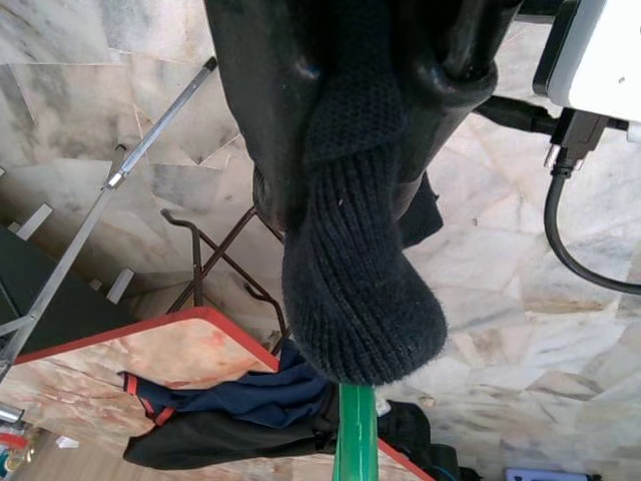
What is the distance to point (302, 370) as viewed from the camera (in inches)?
25.36

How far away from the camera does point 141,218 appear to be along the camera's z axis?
4.680 feet

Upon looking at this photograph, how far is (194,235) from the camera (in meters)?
1.155

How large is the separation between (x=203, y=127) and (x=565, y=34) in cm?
104.9

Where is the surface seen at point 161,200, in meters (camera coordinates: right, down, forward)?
(-0.528, -0.154, 1.342)

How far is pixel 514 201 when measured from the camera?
1174mm

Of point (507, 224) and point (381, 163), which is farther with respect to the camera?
point (507, 224)

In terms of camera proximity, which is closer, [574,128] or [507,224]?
[574,128]

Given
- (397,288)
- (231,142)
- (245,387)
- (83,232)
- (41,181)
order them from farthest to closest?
(41,181)
(231,142)
(83,232)
(245,387)
(397,288)

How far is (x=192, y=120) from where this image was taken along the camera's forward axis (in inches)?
43.01

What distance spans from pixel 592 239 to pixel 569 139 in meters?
1.217

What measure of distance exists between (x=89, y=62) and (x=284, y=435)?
1.008 metres

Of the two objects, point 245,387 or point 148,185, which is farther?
point 148,185

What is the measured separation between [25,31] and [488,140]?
1190 millimetres

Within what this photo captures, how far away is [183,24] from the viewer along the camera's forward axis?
3.007ft

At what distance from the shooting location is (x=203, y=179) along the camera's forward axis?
1242mm

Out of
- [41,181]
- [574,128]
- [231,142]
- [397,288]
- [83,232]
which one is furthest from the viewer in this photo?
[41,181]

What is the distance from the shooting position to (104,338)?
24.86 inches

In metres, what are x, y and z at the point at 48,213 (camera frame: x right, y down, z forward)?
(-0.985, -0.121, 1.453)

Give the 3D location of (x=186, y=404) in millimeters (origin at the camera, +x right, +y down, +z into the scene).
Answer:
(-240, 283, 723)

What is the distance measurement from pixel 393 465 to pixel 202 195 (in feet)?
3.069

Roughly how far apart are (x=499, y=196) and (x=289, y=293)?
1.227 metres

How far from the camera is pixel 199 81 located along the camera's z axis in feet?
3.081
